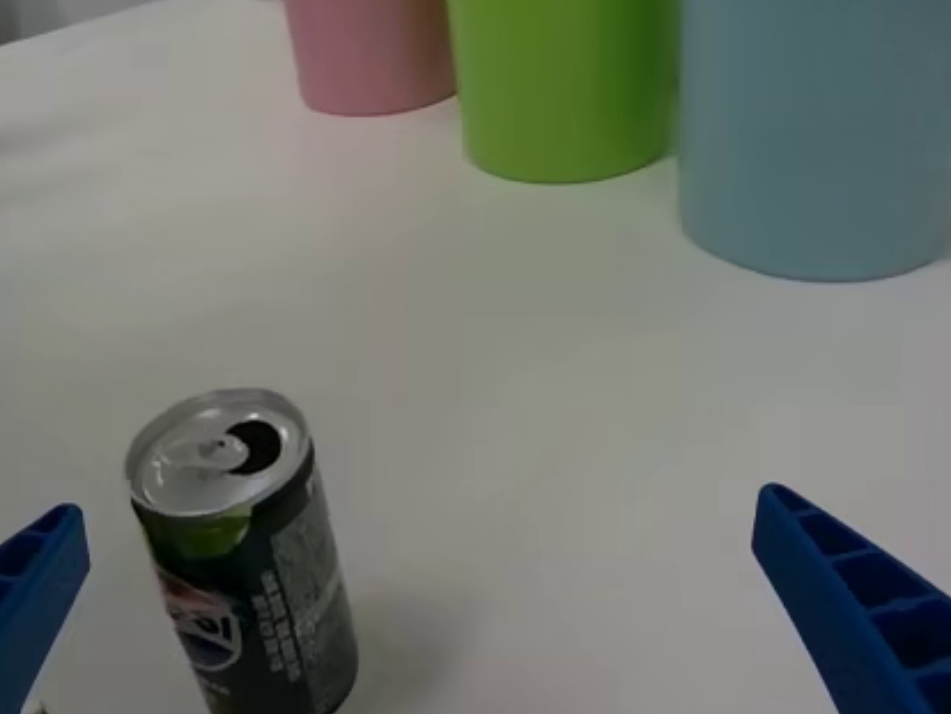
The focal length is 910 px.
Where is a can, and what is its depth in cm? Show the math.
Position in the image: (240, 561)
Edge pixels: (159, 587), (336, 546)
Span in the image = sqrt((336 - 159)^2 + (587 - 546)^2) = 182 px
Actual span: about 5.2 cm
Distance = focal length * actual span / span in the image = 910 * 5.2 / 182 = 26.0 cm
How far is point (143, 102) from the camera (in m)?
0.849
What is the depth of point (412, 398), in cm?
42.7
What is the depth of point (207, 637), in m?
0.262
